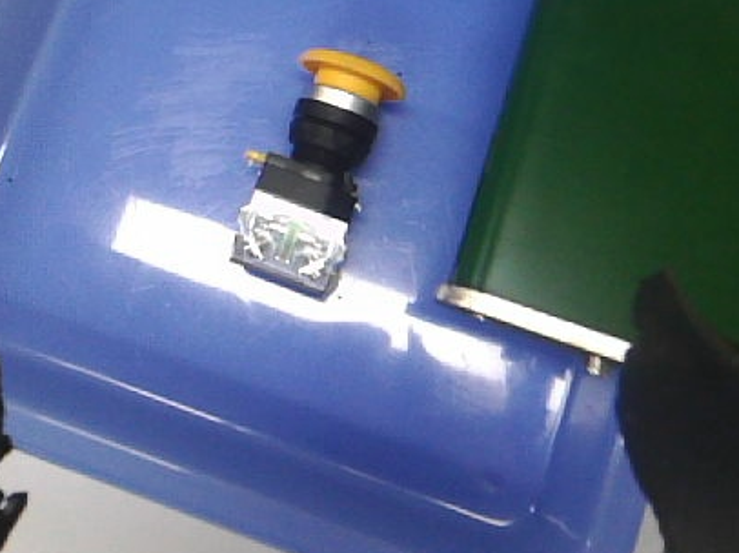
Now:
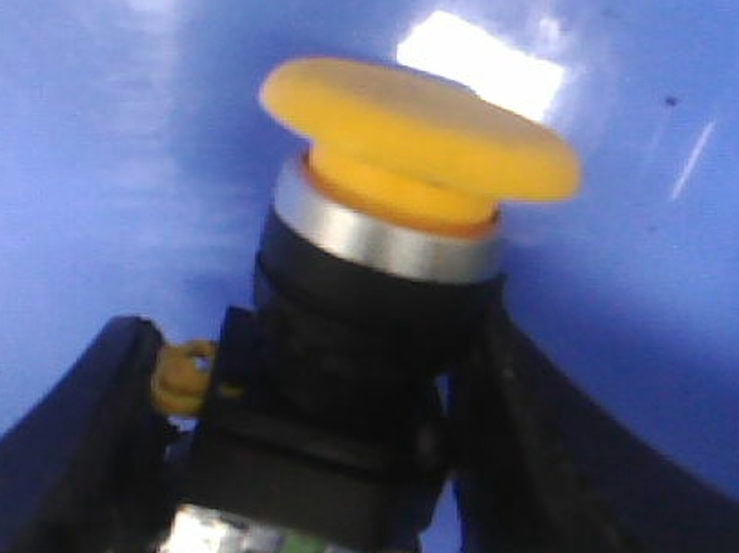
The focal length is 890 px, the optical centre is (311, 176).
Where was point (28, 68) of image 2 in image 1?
[130, 77]
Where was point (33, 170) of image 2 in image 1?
[131, 120]
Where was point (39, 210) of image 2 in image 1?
[132, 138]
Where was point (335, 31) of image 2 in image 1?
[259, 53]
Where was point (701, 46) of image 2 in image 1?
[412, 48]
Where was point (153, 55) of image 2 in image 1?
[183, 68]
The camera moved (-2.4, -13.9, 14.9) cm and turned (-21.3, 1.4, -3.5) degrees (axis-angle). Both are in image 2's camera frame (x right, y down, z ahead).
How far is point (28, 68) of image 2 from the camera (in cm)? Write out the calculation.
In image 1: (130, 77)
Lens distortion: small
Corrected for the turn = (130, 77) rotated by (21.3, -1.4, 3.5) degrees = (101, -306)
Shift in y = -306 − 68 = -374 px
Pixels from centre = -306 − 176 = -482 px
Depth = (focal length × move down − pixels from centre × move ahead) / shift = (890 × (-13.9) − (-482) × 14.9) / (-374) = (-12371 − (-7181.8)) / (-374) = -5189.2 / (-374) = 13.9 cm
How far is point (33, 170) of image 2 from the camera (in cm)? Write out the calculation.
In image 1: (131, 120)
Lens distortion: small
Corrected for the turn = (131, 120) rotated by (21.3, -1.4, 3.5) degrees = (103, -252)
Shift in y = -252 − 170 = -422 px
Pixels from centre = -252 − 176 = -428 px
Depth = (focal length × move down − pixels from centre × move ahead) / shift = (890 × (-13.9) − (-428) × 14.9) / (-422) = (-12371 − (-6377.2)) / (-422) = -5993.8 / (-422) = 14.2 cm
